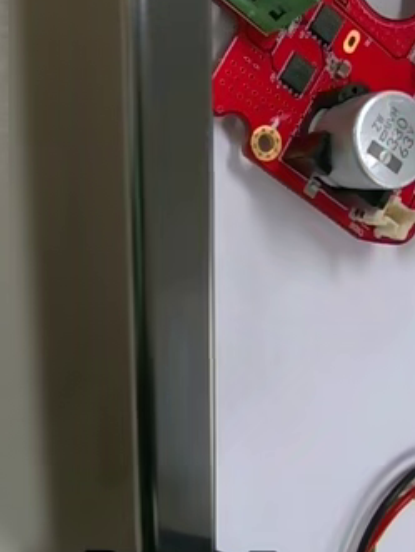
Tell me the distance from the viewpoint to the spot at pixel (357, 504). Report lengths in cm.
15.7 cm or so.
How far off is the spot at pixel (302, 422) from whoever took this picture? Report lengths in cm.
The depth is 14.3 cm.
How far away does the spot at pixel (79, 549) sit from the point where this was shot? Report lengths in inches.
I'd estimate 4.7 in.
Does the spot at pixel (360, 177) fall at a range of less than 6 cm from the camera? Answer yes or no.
No
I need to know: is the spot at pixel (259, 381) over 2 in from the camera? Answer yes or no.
Yes
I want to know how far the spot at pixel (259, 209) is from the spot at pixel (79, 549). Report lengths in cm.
Close to 7.1 cm.
